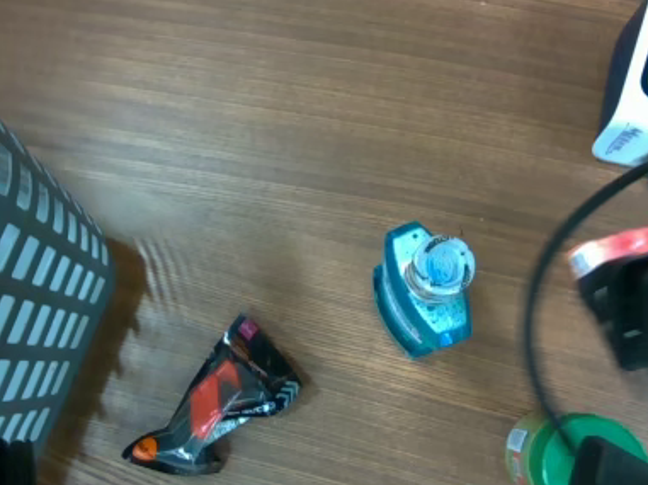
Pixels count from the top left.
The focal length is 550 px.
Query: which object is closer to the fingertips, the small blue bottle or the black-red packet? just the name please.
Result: small blue bottle
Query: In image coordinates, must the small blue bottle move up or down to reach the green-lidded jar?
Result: down
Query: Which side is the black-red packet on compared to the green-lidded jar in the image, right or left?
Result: left
